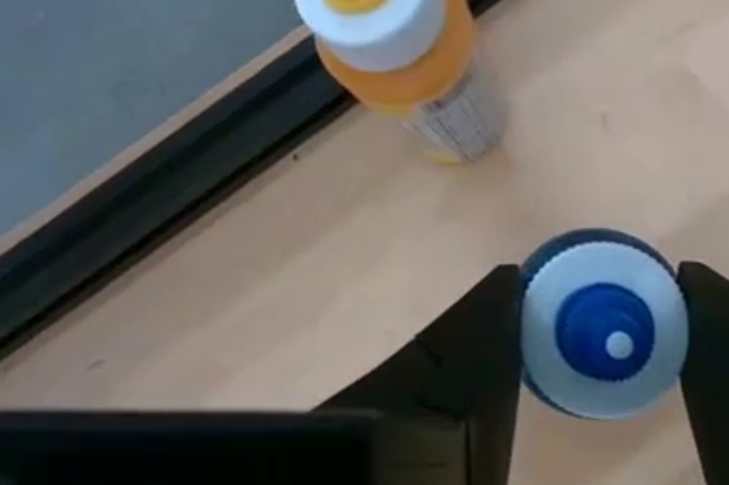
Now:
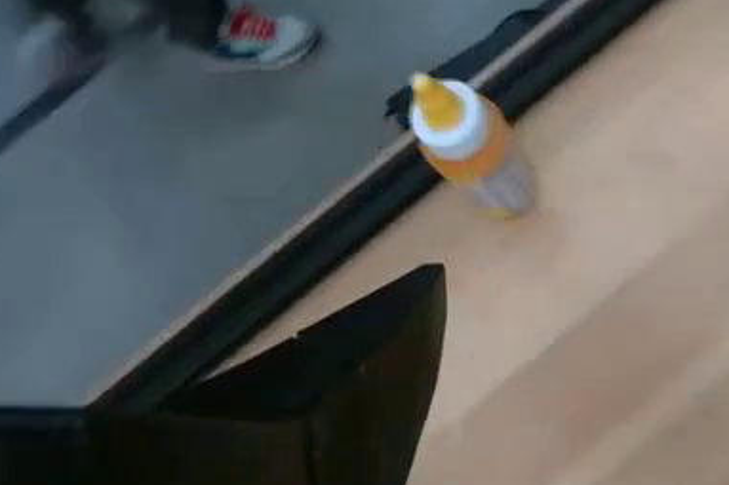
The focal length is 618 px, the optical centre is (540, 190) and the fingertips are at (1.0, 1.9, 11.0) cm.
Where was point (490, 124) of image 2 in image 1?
[443, 8]
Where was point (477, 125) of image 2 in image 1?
[420, 8]
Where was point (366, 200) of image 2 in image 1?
[225, 130]
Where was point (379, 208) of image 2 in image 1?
[245, 145]
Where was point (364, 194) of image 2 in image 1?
[223, 121]
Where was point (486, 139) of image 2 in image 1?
[435, 35]
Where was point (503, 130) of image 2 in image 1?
[464, 21]
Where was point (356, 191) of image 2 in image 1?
[212, 112]
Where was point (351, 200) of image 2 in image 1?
[201, 128]
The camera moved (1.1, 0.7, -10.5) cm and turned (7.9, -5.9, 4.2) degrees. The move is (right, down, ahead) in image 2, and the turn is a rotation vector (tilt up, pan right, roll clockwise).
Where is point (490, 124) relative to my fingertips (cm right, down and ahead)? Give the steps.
Same point in image 1: (443, 8)
Lens distortion: small
With the camera's turn undone = (443, 8) rotated by (-7.9, 5.9, -4.2) degrees = (500, 104)
Shift in y = 104 - 124 = -20 px
Pixels from centre = 104 - 190 = -86 px
Depth = (focal length * move down - pixels from centre * move ahead) / shift = (618 * 0.7 - (-86) * (-10.5)) / (-20) = (432.6 - 903) / (-20) = -470.4 / (-20) = 23.5 cm
Right of the camera = (x - centre x) * depth / focal length = (490 - 540) * 23.5 / 618 = -1.9 cm
Down from the camera = (y - centre y) * depth / focal length = (124 - 190) * 23.5 / 618 = -2.5 cm
Offset = (right, down, depth) - fingertips = (-1.9, -2.5, 23.5) - (1.0, 1.9, 11.0) = (-2.9, -4.4, 12.5) cm
Would closing now pinch that exact spot? no
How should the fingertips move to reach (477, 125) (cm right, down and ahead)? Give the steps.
Same point in image 1: (420, 8)
Lens distortion: small
With the camera's turn undone = (420, 8) rotated by (-7.9, 5.9, -4.2) degrees = (478, 106)
Shift in y = 106 - 125 = -19 px
Pixels from centre = 106 - 190 = -84 px
Depth = (focal length * move down - pixels from centre * move ahead) / shift = (618 * 0.7 - (-84) * (-10.5)) / (-19) = (432.6 - 882) / (-19) = -449.4 / (-19) = 23.7 cm
Right of the camera = (x - centre x) * depth / focal length = (477 - 540) * 23.7 / 618 = -2.4 cm
Down from the camera = (y - centre y) * depth / focal length = (125 - 190) * 23.7 / 618 = -2.5 cm
Offset = (right, down, depth) - fingertips = (-2.4, -2.5, 23.7) - (1.0, 1.9, 11.0) = (-3.4, -4.4, 12.7) cm
Would closing now pinch that exact spot? no
